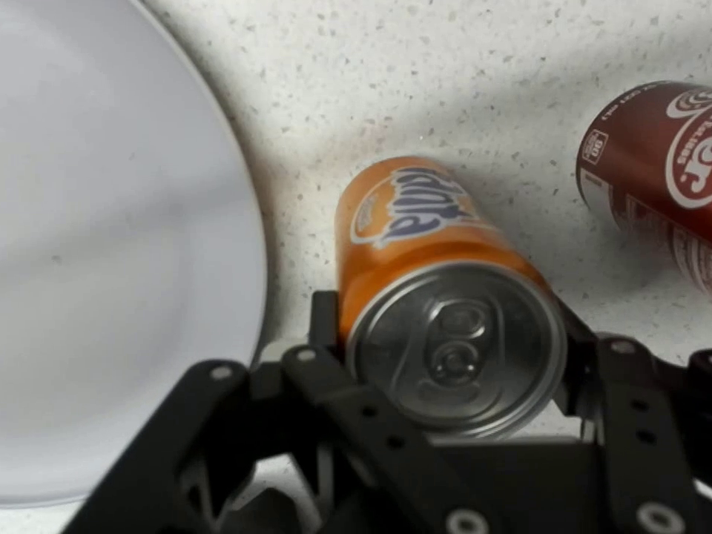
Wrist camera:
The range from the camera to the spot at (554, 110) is 211 millimeters.
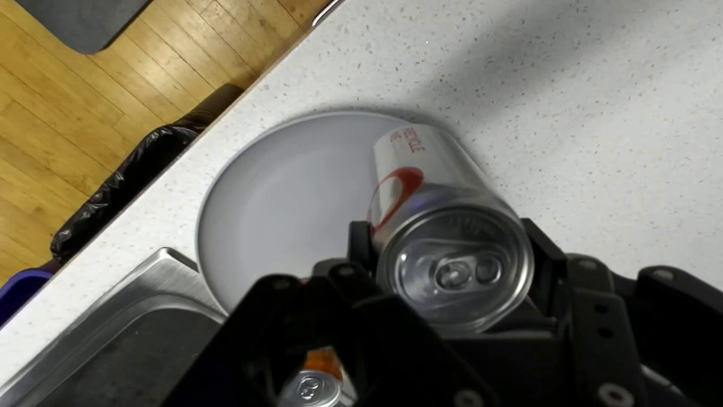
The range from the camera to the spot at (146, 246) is 367 millimeters.
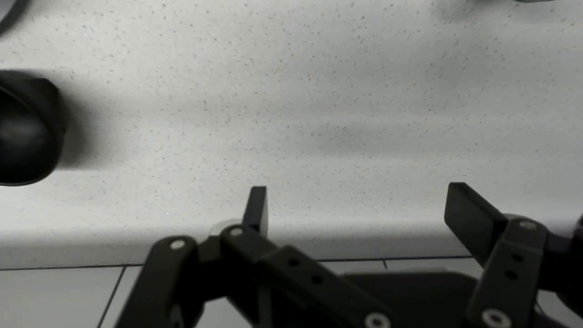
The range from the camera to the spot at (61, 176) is 411 millimeters.
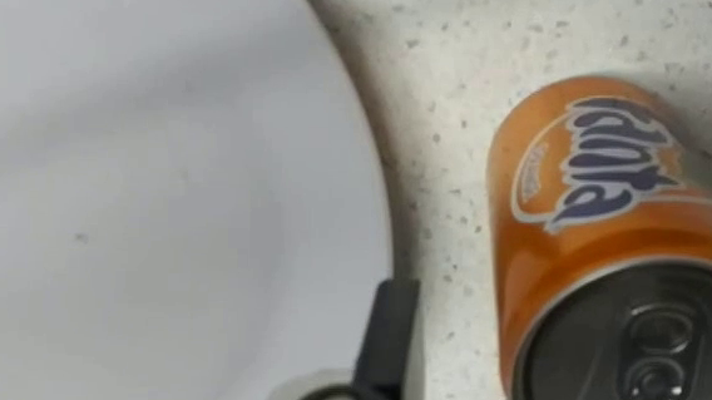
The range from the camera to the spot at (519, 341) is 164 millimeters.
